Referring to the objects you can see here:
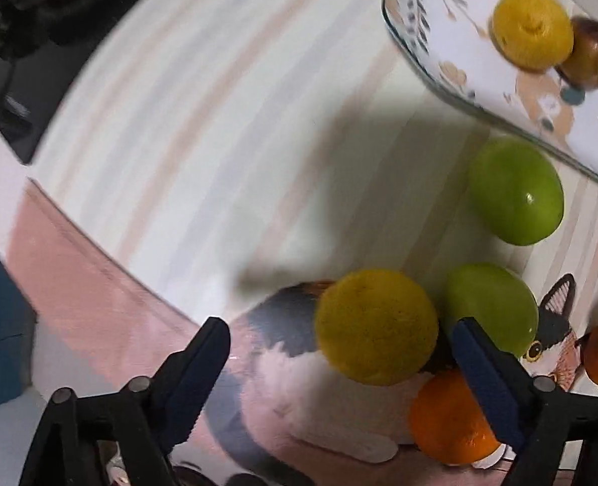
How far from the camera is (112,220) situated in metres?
0.182

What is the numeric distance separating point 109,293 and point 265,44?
0.652ft

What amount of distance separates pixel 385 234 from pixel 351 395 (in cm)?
10.0

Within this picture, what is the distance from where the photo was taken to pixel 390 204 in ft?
0.562

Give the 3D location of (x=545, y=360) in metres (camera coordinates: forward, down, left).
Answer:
(0.160, 0.090, -0.177)

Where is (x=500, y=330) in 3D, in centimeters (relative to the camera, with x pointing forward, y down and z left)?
(11.5, 4.2, -9.1)

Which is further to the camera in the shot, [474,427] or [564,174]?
[564,174]

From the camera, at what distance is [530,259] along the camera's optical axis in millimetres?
164

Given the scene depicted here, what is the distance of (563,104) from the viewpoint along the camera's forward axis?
15.6 centimetres

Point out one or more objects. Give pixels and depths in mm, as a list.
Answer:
- yellow lemon [377,326]: 121 mm

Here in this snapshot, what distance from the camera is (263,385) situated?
17.3cm

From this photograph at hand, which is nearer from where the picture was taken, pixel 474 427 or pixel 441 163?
pixel 474 427

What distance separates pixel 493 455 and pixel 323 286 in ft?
0.633

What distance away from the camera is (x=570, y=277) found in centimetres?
16.1

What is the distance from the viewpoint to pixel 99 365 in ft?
0.593

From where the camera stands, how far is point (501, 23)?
13.3cm

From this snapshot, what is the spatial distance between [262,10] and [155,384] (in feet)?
0.773

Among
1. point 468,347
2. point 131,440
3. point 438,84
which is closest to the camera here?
point 131,440
